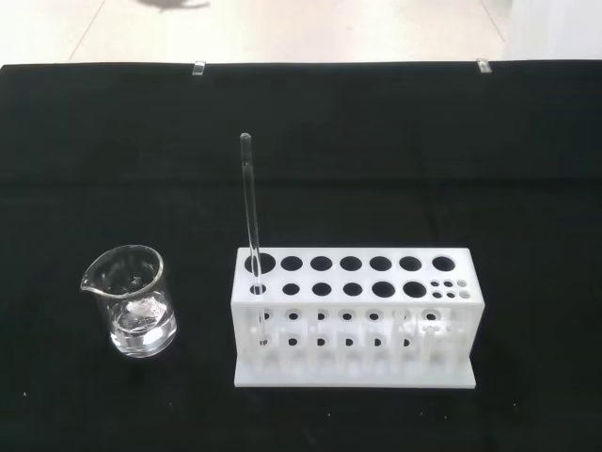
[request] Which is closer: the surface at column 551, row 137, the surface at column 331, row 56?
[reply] surface at column 551, row 137
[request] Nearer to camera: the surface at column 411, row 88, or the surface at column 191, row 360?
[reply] surface at column 191, row 360
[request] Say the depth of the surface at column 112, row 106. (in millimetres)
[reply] 922
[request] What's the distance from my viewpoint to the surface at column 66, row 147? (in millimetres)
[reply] 840
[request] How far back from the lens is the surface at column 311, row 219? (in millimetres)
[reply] 729
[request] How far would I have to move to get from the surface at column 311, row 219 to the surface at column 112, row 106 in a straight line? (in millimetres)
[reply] 412
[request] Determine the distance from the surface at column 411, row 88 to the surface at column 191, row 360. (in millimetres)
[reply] 612
